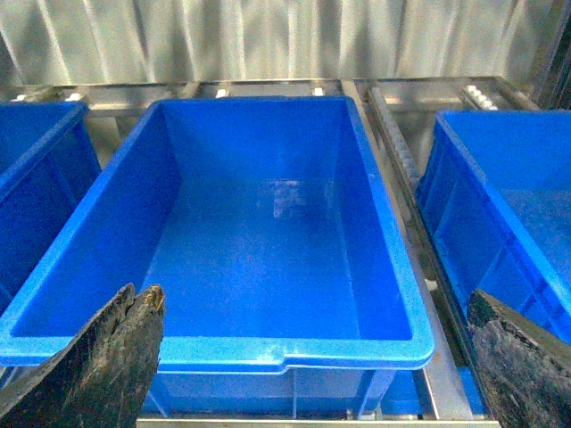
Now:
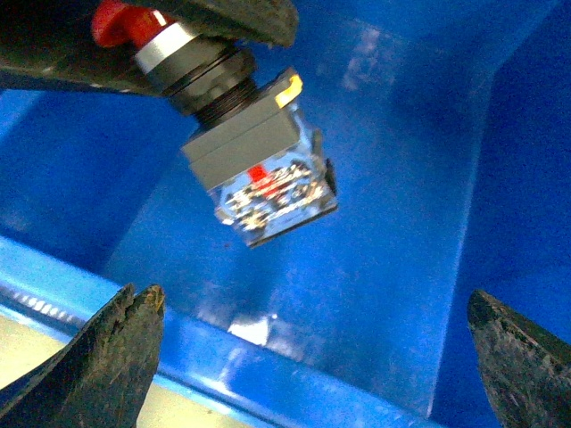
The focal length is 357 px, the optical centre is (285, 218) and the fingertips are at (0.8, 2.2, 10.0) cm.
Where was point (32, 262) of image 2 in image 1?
[52, 343]
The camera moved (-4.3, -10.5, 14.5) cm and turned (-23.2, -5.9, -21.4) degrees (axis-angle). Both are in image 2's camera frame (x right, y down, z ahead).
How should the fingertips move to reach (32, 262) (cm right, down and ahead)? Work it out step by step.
Same point in image 1: (52, 343)
Lens distortion: small
With the camera's turn undone = (52, 343) rotated by (23.2, 5.9, 21.4) degrees = (102, 114)
Shift in y = 114 - 262 = -148 px
Pixels from centre = 114 - 218 = -104 px
Depth = (focal length * move down - pixels from centre * move ahead) / shift = (357 * (-10.5) - (-104) * 14.5) / (-148) = (-3748.5 - (-1508)) / (-148) = -2240.5 / (-148) = 15.1 cm
Right of the camera ≈ -10.9 cm
Down from the camera ≈ 1.9 cm
Offset = (right, down, depth) - fingertips = (-10.9, 1.9, 15.1) - (0.8, 2.2, 10.0) = (-11.7, -0.3, 5.1) cm
Between the fingers? no
